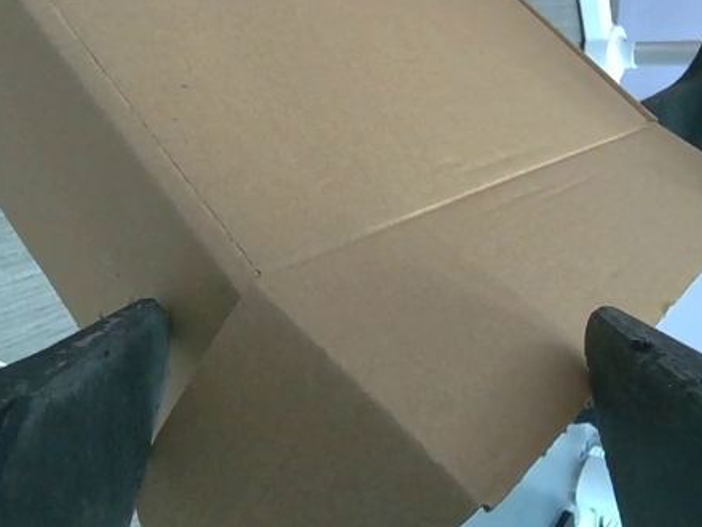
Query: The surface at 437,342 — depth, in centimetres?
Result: 13.6
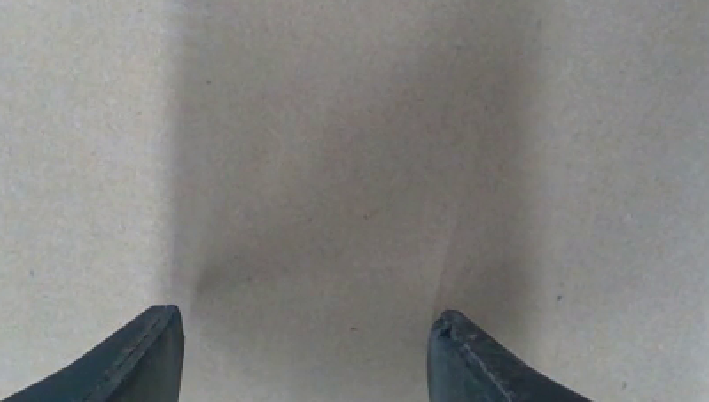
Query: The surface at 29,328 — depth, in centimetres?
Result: 15.9
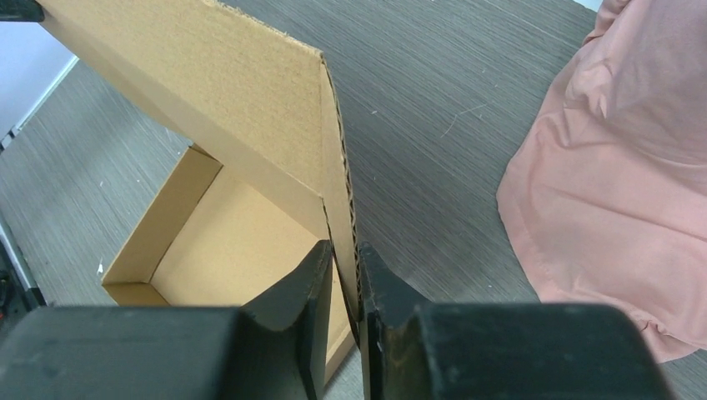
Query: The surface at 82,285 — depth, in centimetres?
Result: 48.5
